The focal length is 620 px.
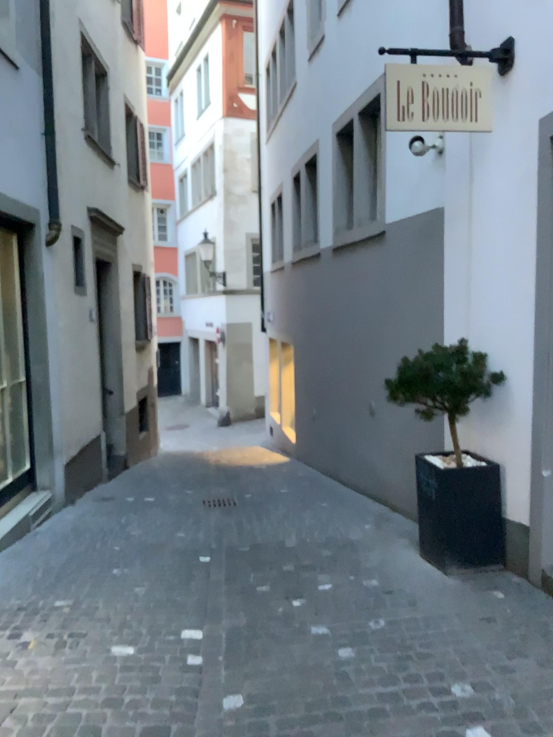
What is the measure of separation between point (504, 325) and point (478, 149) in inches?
49.5

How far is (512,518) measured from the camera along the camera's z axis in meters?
3.99

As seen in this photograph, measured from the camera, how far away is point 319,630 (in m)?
3.23

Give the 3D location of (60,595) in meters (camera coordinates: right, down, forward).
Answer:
(-1.31, 1.44, 3.77)

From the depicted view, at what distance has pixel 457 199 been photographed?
177 inches

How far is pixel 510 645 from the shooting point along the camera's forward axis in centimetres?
295

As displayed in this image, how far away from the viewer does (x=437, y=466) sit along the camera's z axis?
426cm

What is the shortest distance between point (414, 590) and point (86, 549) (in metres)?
2.52

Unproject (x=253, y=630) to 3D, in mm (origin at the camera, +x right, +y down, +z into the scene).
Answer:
(-116, 1434, 3279)

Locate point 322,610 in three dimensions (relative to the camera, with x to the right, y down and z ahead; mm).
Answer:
(269, 1423, 3516)

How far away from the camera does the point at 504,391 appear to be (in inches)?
159

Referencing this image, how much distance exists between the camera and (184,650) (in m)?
3.05

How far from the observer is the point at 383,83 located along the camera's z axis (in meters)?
3.84

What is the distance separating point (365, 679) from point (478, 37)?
3983 millimetres

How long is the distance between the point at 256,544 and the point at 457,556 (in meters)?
1.64

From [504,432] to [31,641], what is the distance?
9.96ft

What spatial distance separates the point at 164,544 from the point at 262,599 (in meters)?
1.46

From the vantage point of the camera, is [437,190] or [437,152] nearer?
[437,152]

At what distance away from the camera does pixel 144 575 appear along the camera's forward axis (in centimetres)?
420
